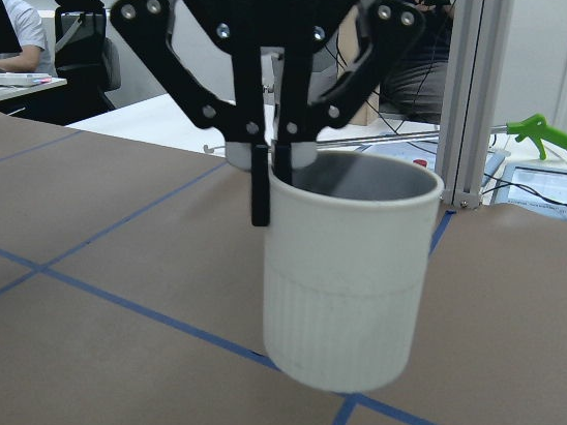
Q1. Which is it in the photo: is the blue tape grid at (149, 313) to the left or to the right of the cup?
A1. left

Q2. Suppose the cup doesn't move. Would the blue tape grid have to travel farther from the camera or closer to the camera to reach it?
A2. closer

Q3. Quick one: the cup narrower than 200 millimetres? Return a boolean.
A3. true

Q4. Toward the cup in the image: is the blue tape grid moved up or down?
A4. up

